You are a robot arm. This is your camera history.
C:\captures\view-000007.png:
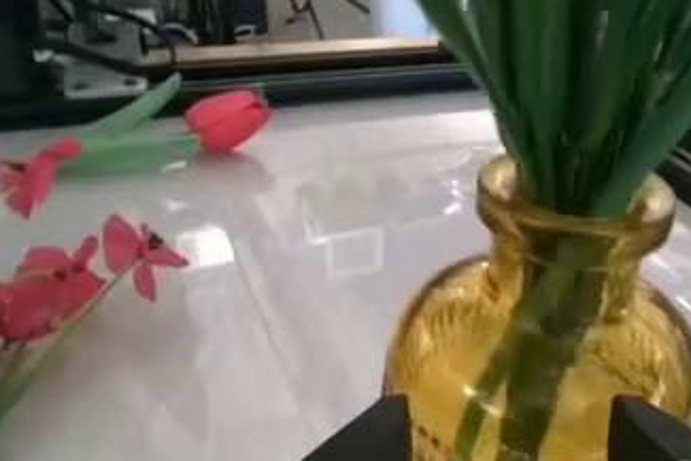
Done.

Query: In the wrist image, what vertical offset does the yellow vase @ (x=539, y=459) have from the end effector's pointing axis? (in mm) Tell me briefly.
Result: Should be 9 mm down.
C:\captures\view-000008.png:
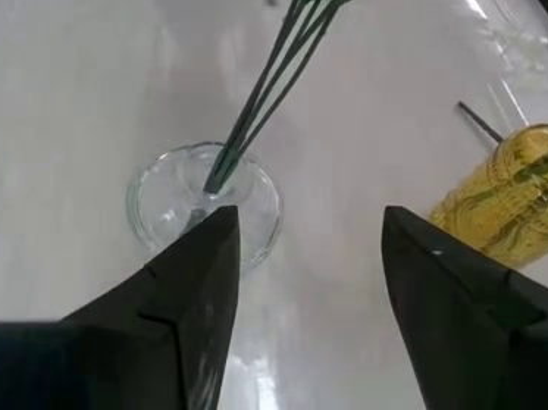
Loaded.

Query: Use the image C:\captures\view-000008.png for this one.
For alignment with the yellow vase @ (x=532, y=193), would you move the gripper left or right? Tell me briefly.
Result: I'm going with right.
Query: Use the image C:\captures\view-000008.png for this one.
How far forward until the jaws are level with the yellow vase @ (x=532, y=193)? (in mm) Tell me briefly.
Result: 134 mm or so.
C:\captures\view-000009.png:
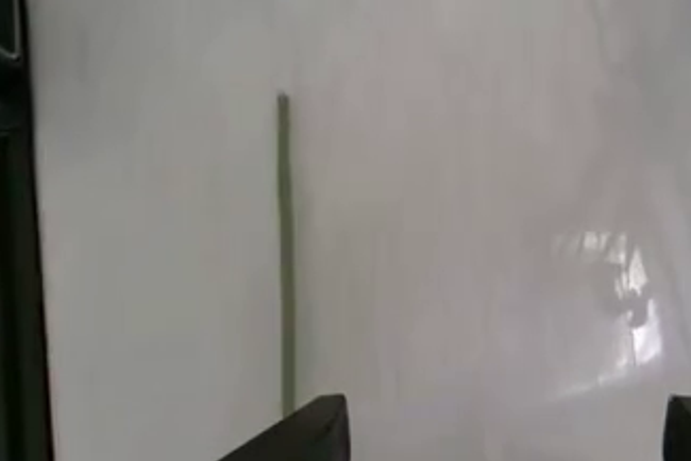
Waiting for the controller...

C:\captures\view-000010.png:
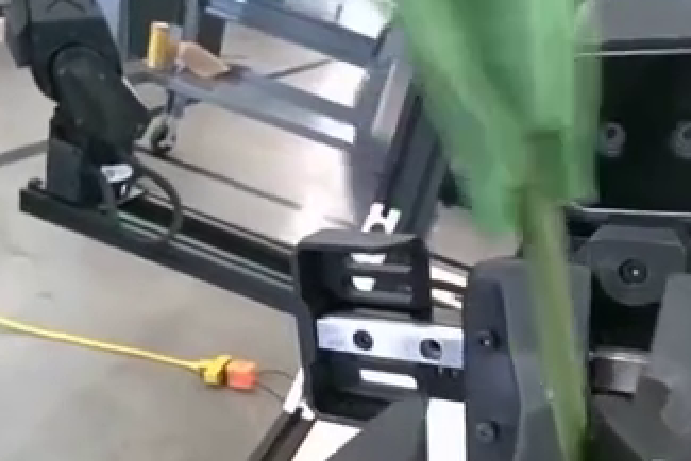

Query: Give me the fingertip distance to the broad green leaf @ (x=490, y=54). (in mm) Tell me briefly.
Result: Looks like 59 mm.
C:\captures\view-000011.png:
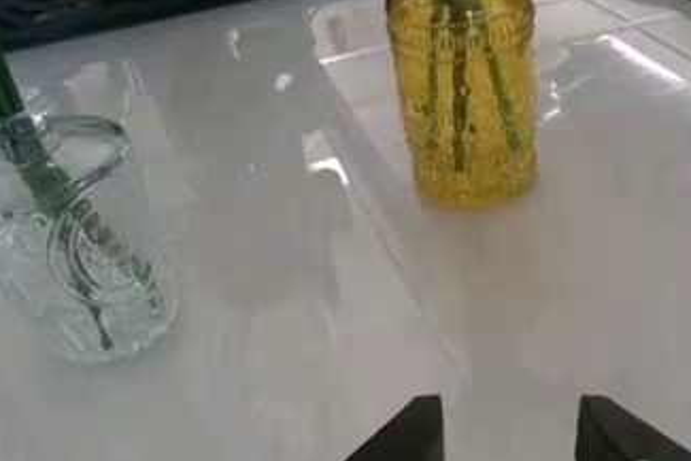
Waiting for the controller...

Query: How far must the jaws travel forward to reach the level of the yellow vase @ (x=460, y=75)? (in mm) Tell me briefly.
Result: Around 214 mm forward.
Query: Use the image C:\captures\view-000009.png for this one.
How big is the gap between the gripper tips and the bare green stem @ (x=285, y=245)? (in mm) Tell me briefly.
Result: The bare green stem @ (x=285, y=245) is 161 mm away.
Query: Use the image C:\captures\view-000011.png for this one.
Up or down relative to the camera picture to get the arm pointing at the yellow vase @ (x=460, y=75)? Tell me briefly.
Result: It has to go up to point at the yellow vase @ (x=460, y=75).
